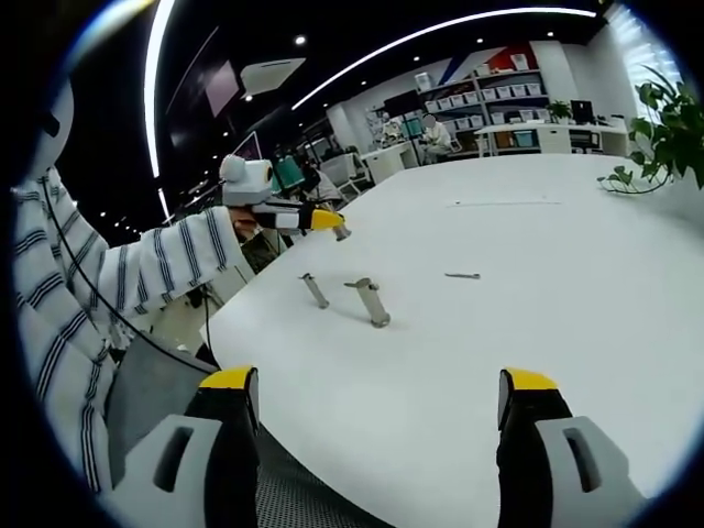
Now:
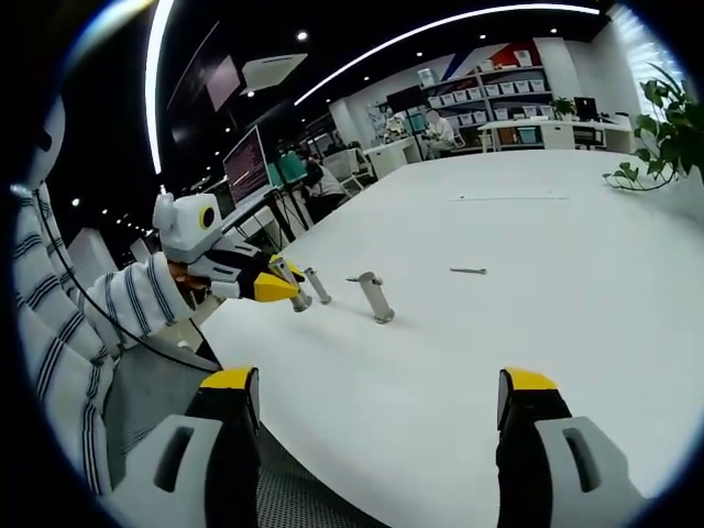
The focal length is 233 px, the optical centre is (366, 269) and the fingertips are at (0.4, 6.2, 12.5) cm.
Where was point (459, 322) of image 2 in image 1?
[453, 326]
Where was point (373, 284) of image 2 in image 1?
[370, 289]
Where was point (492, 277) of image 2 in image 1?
[486, 282]
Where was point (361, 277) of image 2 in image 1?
[358, 283]
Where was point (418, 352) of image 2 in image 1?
[414, 355]
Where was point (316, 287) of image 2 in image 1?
[314, 292]
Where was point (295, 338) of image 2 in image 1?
[293, 341]
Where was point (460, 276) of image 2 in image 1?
[455, 280]
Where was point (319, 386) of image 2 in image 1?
[317, 387]
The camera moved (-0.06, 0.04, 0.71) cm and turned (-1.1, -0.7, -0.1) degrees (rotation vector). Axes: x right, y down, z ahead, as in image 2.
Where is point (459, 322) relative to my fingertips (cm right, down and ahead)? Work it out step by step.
In image 1: (453, 326)
Lens distortion: small
Corrected for the turn = (453, 326) rotated by (1.1, 0.7, 0.1) degrees = (456, 322)
Shift in x = 456 − 459 = -3 px, too small to triangulate
Depth ≈ 23.7 cm
Right of the camera ≈ 10.1 cm
Down from the camera ≈ 5.8 cm
Offset = (right, down, depth) − fingertips = (10.1, 5.8, 23.7) − (0.4, 6.2, 12.5) = (9.7, -0.4, 11.2) cm
Between the fingers? no
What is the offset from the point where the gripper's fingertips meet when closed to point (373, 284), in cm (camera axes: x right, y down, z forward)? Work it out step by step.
In image 1: (370, 289)
Lens distortion: small
Corrected for the turn = (370, 289) rotated by (1.1, 0.7, 0.1) degrees = (373, 285)
Shift in y = 285 − 284 = 1 px, too small to triangulate
Depth ≈ 25.5 cm
Right of the camera = (x − centre x) × depth ÷ focal length = (373 − 366) × 25.5 ÷ 233 = 0.8 cm
Down from the camera = (y − centre y) × depth ÷ focal length = (284 − 269) × 25.5 ÷ 233 = 1.6 cm
Offset = (right, down, depth) − fingertips = (0.8, 1.6, 25.5) − (0.4, 6.2, 12.5) = (0.4, -4.6, 13.0) cm
Between the fingers? no
